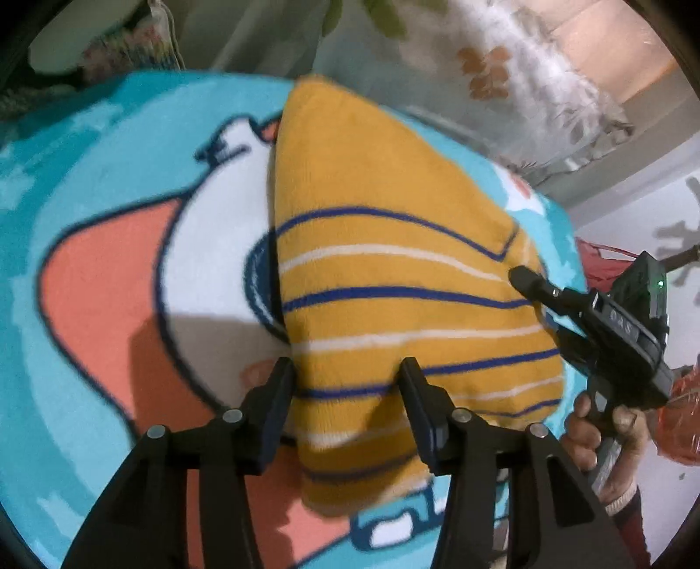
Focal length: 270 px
<question>Can you tell if the mustard striped garment at pixel (393, 272) is more than 6 cm away from the camera? Write 1 for yes and 0 for no.</question>
<answer>1</answer>
<question>please estimate depth for the point at (166, 335)</question>
<answer>About 12.6 cm</answer>
<question>Estimate the distance between the camera and the point at (422, 501).</question>
<answer>About 16.2 cm</answer>
<question>Which is more close to camera, the point at (522, 435) or the point at (372, 216)?</question>
<answer>The point at (522, 435)</answer>
<question>How far is the point at (475, 213) to the mustard striped garment at pixel (393, 272)?</question>
<answer>About 10.4 cm</answer>
